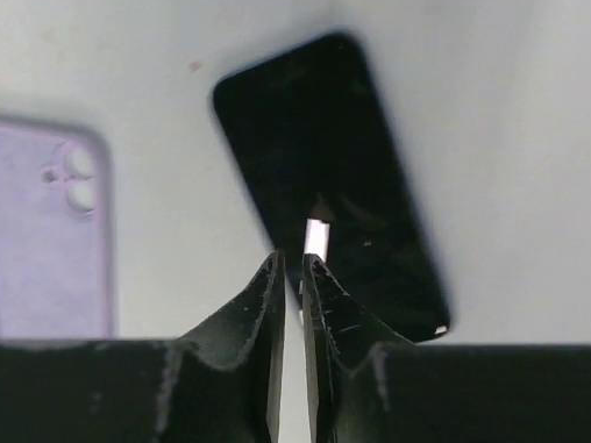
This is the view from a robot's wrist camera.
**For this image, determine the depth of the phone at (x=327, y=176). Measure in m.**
0.208 m

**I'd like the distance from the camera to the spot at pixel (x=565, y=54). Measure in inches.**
7.0 in

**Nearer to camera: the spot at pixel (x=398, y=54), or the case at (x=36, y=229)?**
the spot at pixel (x=398, y=54)

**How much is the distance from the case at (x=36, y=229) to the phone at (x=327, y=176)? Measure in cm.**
16.0 cm

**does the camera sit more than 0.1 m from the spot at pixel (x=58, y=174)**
yes

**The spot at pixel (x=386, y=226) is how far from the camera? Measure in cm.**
21.1 cm

